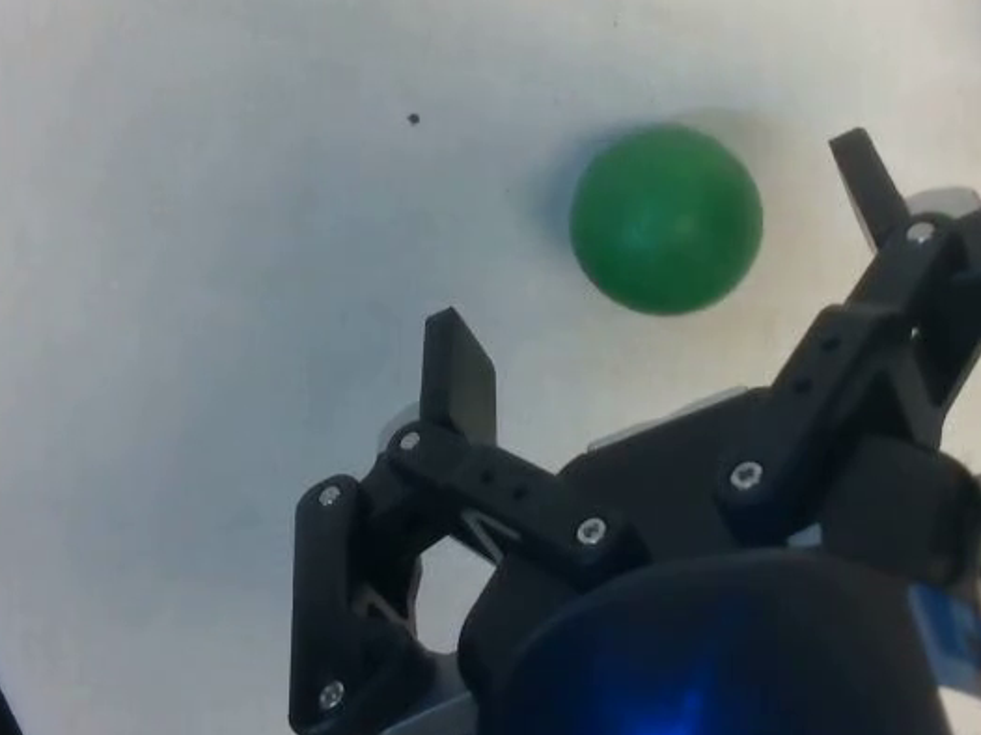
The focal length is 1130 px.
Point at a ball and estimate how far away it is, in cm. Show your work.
Pixel: (668, 217)
Endpoints: (569, 219), (761, 219)
Size in the image = 761 - 569 = 192 px
Physical size ~ 4.3 cm
Depth = focal length * physical size / size in the image = 1130 * 4.3 / 192 = 25.3 cm
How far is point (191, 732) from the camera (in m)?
0.449
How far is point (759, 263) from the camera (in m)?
0.295
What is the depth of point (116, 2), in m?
0.262
